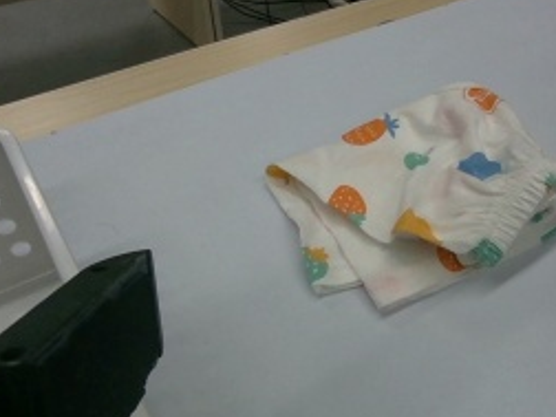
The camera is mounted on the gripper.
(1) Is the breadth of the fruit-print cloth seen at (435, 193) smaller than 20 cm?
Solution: Yep.
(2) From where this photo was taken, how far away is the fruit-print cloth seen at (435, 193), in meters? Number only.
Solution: 0.264
